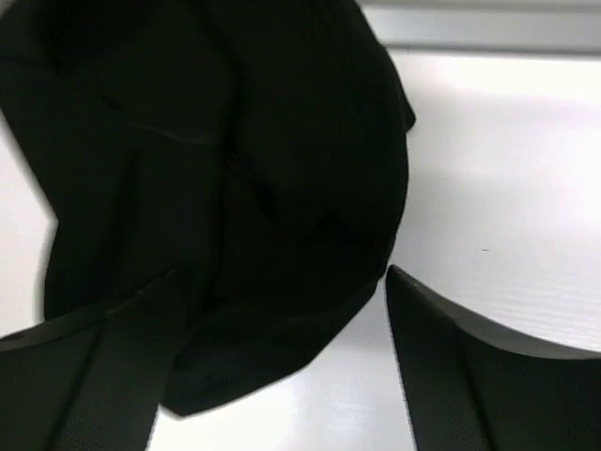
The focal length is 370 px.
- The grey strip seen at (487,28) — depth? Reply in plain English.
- Looks like 19.3 centimetres.
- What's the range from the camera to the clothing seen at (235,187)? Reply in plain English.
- I'd say 21.2 centimetres.
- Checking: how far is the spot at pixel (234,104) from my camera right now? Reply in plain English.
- Its depth is about 20.6 centimetres.
